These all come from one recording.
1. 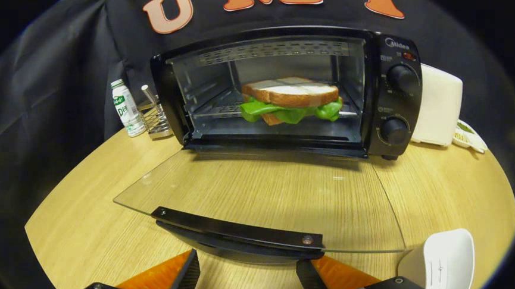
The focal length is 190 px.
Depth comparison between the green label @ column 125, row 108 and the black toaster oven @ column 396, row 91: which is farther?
The green label.
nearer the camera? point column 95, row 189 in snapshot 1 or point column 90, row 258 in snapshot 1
Point column 90, row 258 in snapshot 1.
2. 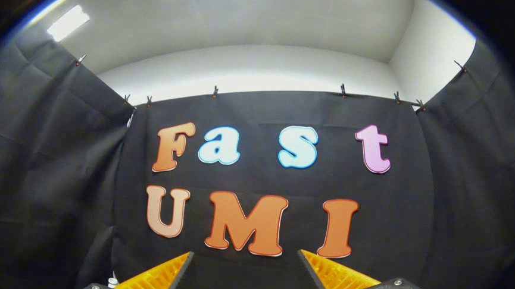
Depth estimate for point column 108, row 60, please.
About 225.1 cm.
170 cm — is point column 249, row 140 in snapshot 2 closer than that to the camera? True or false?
True.
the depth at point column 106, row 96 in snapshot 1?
About 73.7 cm.
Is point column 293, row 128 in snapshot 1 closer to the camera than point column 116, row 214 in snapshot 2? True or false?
True.
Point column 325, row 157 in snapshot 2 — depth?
About 85.0 cm.
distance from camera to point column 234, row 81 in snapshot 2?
About 206.8 cm.
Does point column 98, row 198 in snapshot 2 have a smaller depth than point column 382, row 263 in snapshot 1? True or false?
False.
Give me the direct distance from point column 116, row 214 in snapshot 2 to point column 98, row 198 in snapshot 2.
About 15.6 cm.
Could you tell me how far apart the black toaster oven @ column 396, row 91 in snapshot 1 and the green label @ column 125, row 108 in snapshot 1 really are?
About 53.8 cm.
